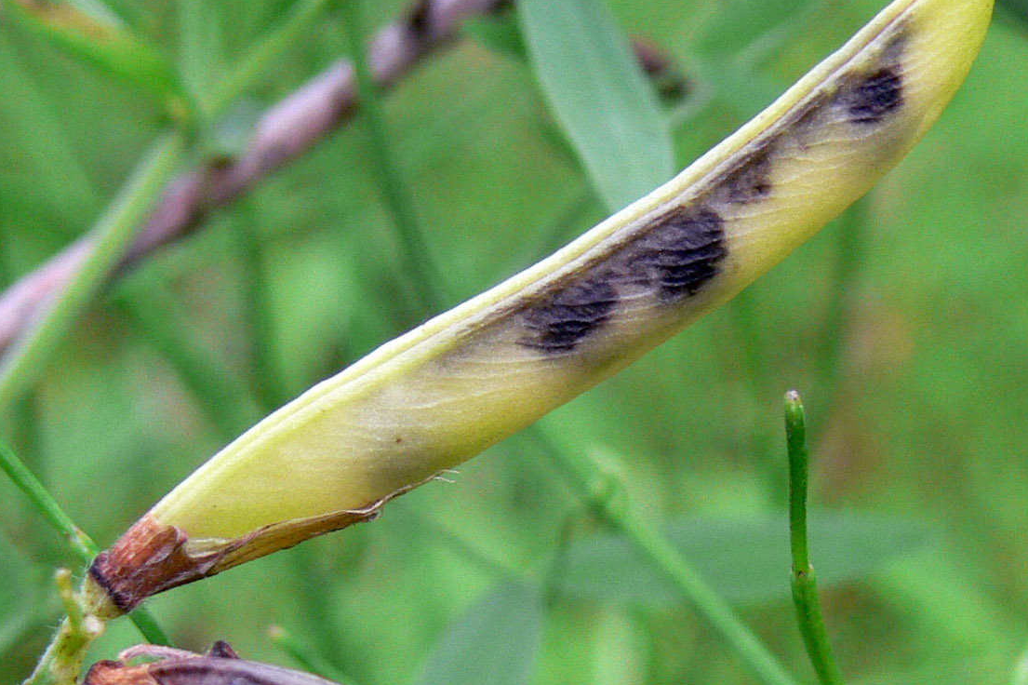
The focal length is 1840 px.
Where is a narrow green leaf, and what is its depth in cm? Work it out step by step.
Location: (739, 557)
Opposite edges: (562, 576), (929, 537)
Size in pixels = sqrt((929 - 562)^2 + (576 - 537)^2) = 369 px
True size: about 1.8 cm
Depth = focal length * true size / size in pixels = 1840 * 1.8 / 369 = 9.0 cm
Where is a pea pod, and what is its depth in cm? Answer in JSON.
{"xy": [577, 295], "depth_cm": 5.8}
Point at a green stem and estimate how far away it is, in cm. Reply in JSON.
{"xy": [379, 135], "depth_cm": 8.1}
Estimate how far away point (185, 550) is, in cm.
5.7
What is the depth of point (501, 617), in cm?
8.5
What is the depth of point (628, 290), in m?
0.059
